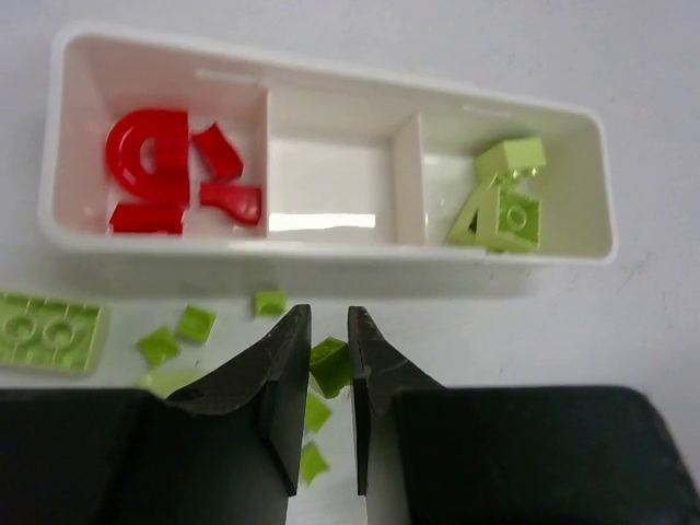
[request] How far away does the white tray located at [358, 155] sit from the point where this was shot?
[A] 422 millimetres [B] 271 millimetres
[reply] B
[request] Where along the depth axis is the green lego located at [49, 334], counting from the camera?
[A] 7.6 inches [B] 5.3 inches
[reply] A
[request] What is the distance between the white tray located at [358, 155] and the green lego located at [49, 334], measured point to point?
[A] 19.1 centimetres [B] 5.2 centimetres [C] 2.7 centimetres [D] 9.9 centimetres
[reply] A
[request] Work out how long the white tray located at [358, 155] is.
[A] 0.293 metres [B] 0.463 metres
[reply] A
